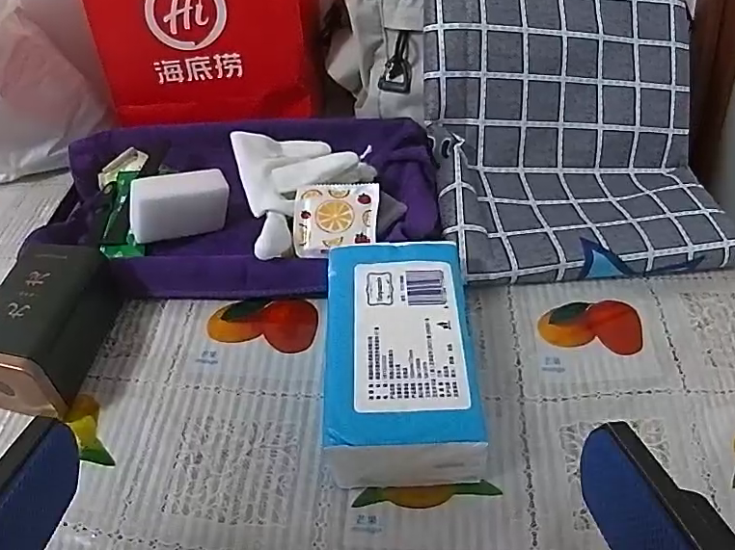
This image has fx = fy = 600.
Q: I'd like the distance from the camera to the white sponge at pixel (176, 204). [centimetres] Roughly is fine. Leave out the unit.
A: 48
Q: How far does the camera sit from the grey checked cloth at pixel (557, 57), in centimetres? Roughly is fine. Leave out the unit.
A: 49
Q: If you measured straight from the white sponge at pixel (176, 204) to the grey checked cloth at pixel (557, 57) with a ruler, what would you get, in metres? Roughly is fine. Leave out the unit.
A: 0.36
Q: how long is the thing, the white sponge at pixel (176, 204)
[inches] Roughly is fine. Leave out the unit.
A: 3
